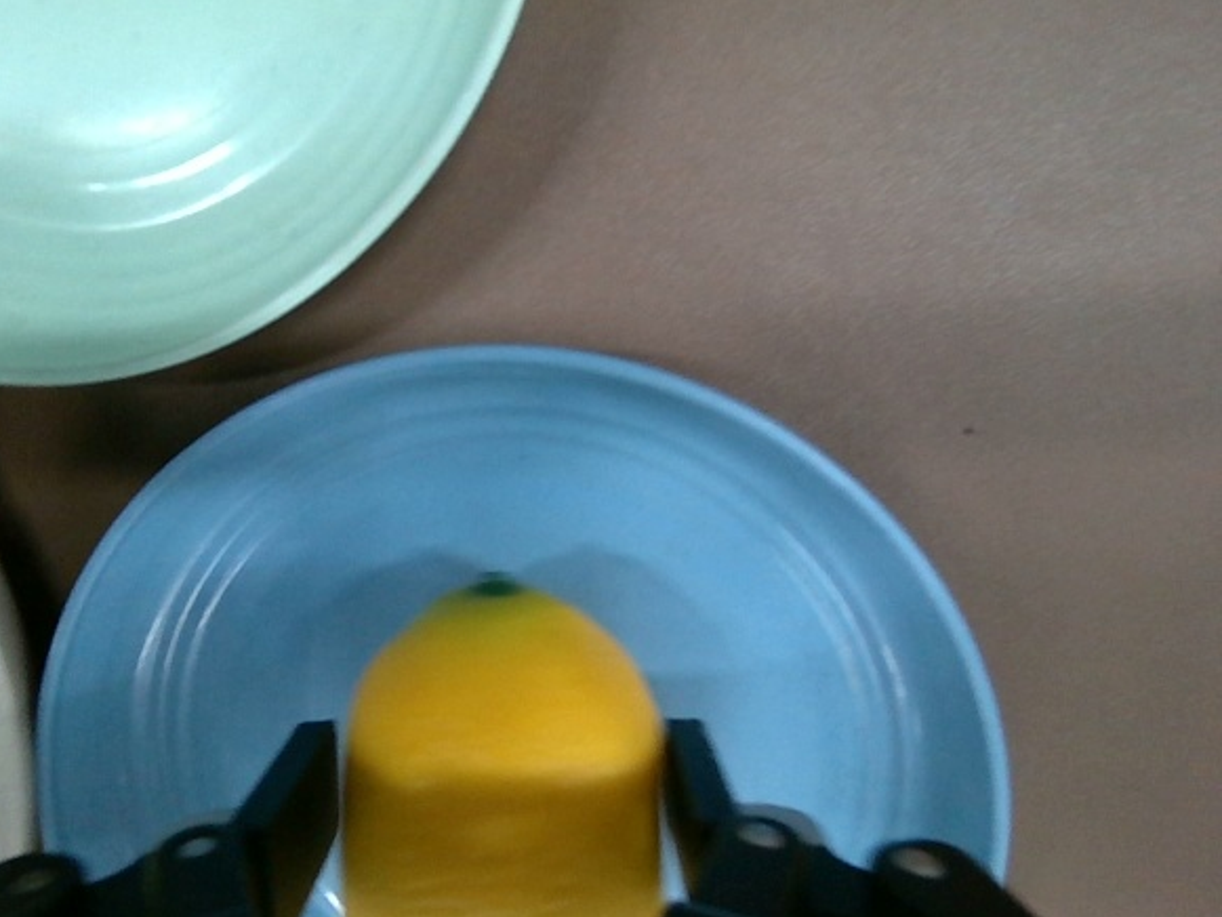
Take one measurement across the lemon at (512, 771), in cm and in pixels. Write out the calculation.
Physical size: about 5.4 cm
Edges: (345, 771), (663, 771)
Size in the image = 663 - 345 = 318 px
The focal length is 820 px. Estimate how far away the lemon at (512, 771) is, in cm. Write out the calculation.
Distance from the camera = focal length * physical size / size in the image = 820 * 5.4 / 318 = 13.9 cm
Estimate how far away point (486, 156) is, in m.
0.16
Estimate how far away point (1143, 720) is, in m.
0.17
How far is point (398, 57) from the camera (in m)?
0.15
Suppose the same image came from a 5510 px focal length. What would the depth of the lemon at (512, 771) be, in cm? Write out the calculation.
Distance from the camera = focal length * physical size / size in the image = 5510 * 5.4 / 318 = 93.6 cm
